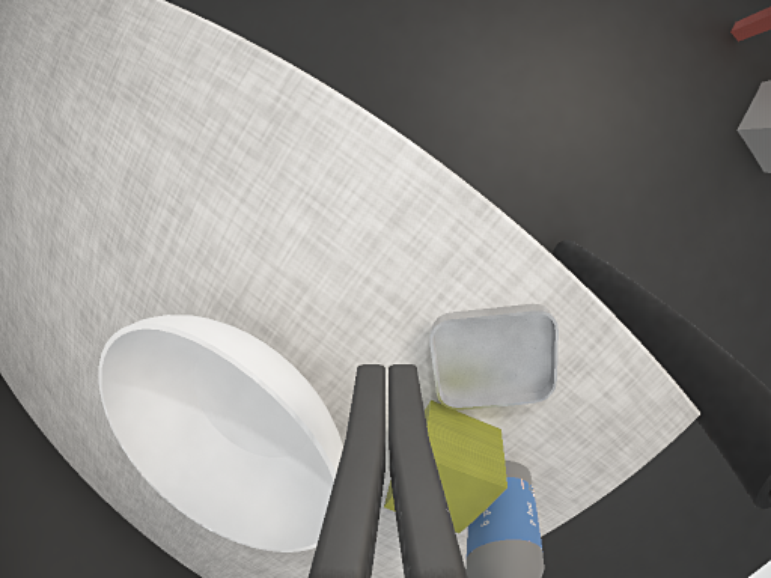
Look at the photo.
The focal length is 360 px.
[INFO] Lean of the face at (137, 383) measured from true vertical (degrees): 28
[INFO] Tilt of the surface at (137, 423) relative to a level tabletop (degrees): 71
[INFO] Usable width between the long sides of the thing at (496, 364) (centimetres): 5
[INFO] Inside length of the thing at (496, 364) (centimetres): 6
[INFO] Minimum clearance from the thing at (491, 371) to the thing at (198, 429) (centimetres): 6
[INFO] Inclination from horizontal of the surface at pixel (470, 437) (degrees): 90
